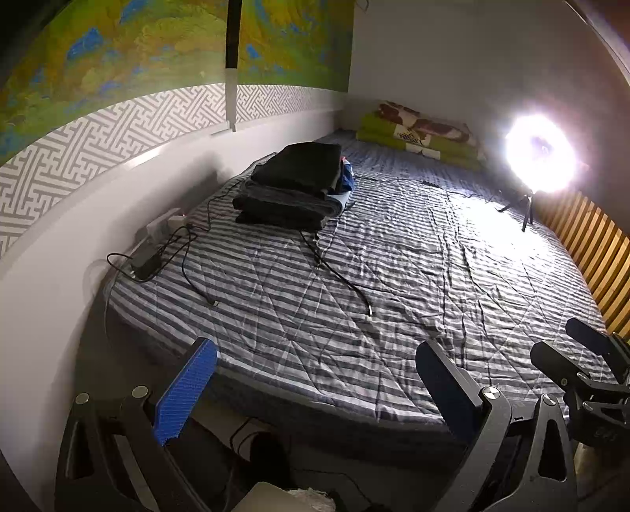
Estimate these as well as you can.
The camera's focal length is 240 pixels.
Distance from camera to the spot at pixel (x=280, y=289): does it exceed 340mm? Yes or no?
Yes.

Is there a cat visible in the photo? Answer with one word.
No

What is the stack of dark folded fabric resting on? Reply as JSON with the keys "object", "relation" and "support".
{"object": "stack of dark folded fabric", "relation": "on", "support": "bed"}

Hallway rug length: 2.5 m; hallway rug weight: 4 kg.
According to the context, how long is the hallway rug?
2.5 m long

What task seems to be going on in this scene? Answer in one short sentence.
The robot seems to be folding or stacking cloth items.

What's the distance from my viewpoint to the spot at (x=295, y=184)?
Approximately 596mm.

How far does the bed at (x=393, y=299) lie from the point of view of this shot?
Approximately 499mm.

